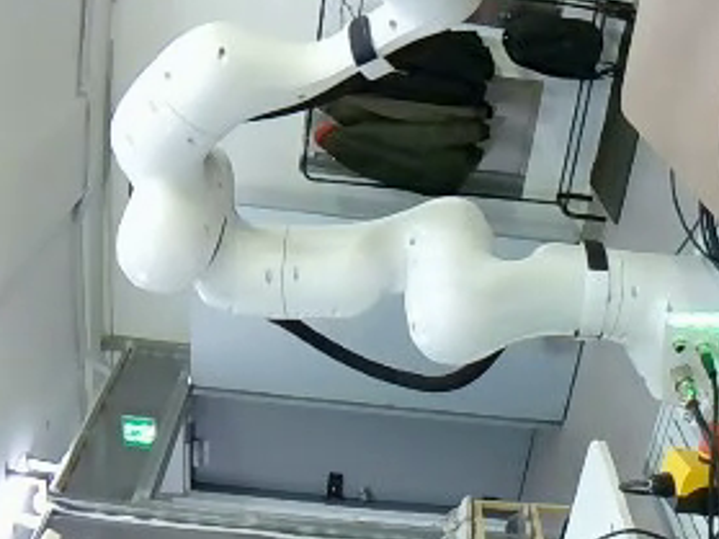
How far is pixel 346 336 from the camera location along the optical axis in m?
4.404

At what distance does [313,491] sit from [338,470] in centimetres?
20.9

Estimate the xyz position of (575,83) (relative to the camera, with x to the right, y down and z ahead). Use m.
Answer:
(1.026, -0.908, 4.356)

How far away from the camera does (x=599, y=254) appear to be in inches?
40.68

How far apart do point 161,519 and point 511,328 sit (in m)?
2.947

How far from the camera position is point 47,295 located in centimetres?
402.4

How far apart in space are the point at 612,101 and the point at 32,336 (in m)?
2.865

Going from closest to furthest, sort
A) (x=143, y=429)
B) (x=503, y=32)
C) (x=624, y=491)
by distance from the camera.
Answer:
(x=624, y=491)
(x=503, y=32)
(x=143, y=429)

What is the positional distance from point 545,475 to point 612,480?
3653mm

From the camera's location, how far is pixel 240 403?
5026 millimetres

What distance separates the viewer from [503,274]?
3.278 ft

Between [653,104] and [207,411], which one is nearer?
[653,104]

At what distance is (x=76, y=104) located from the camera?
13.244 ft

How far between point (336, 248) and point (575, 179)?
12.007 ft

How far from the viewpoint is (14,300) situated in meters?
3.659

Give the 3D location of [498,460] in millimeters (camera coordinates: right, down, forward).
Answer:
(768, 1070, 5098)

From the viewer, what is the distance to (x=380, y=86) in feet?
13.260

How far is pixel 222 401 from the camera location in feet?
16.518

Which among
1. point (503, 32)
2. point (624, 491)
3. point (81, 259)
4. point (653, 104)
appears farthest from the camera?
point (81, 259)

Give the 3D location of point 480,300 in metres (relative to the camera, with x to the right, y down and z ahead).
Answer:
(0.128, 0.033, 0.982)

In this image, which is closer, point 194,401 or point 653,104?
point 653,104

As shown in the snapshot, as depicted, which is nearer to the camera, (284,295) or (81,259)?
(284,295)

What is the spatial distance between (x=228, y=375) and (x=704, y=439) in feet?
12.200
